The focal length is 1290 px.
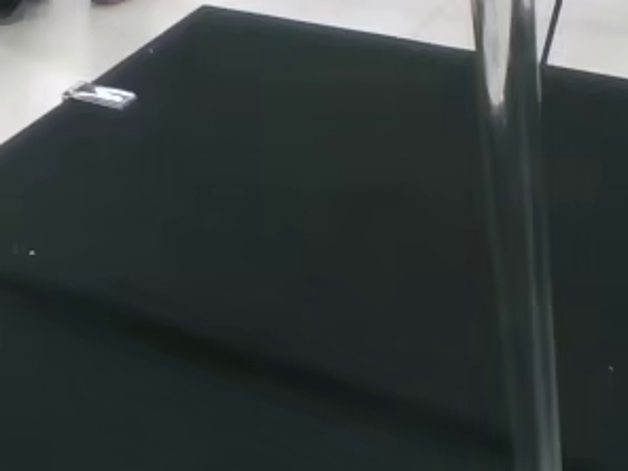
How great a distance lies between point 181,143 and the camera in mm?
769

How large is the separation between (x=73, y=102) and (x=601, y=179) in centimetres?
33.3

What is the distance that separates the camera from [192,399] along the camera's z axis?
0.577 metres

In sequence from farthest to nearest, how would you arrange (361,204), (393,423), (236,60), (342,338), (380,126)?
(236,60), (380,126), (361,204), (342,338), (393,423)

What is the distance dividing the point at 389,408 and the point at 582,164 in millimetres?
231

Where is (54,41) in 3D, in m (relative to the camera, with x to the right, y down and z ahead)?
(-0.549, -0.411, 2.706)

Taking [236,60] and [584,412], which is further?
[236,60]

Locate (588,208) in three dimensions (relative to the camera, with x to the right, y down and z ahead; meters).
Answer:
(0.145, -0.014, 0.690)

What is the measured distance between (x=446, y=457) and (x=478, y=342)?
0.077 metres

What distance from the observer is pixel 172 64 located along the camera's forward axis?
86.1 centimetres

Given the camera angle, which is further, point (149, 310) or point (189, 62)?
point (189, 62)

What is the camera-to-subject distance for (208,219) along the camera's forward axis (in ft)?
2.295

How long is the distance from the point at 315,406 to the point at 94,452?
0.097 m

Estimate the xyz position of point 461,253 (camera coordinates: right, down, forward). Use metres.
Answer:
(0.075, 0.009, 0.662)

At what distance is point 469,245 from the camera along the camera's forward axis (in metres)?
0.667

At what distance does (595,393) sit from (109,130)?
0.356 m

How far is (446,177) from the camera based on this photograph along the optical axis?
72.3 centimetres

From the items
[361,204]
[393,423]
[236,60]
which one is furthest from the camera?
[236,60]

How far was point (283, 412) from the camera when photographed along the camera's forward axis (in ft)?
1.864

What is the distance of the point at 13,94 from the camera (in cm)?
250.8

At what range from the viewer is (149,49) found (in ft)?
2.895

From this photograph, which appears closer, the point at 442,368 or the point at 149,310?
the point at 442,368

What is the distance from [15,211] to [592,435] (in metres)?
0.341
